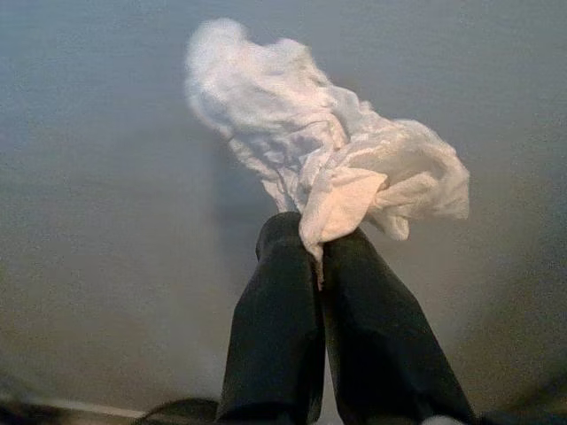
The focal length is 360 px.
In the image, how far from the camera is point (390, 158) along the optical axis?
8.8 centimetres

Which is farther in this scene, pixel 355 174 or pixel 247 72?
pixel 247 72

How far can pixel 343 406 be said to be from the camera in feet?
0.221

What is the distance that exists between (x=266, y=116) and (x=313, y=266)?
50 millimetres

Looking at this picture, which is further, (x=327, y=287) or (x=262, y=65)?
(x=262, y=65)

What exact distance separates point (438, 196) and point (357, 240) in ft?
0.092

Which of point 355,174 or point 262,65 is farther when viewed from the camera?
point 262,65

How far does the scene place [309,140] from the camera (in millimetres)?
98

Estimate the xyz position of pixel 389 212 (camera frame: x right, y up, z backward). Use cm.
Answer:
(2.5, -0.1, -8.7)

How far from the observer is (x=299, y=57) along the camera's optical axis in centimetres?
10.5

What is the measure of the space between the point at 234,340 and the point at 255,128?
6.4 cm

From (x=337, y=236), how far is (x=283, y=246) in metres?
0.012

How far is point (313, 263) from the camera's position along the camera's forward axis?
2.86 inches

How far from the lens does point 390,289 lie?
0.213 feet

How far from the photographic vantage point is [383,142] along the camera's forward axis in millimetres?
88

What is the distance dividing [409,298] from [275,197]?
0.175 ft

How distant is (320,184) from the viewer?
8.2 centimetres

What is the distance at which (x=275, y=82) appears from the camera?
102 mm

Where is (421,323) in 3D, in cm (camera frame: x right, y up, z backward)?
(2.4, -2.0, -6.3)

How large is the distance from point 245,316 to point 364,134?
5.6 cm

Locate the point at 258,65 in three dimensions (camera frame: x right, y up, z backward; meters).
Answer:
(-0.007, 0.041, -0.104)
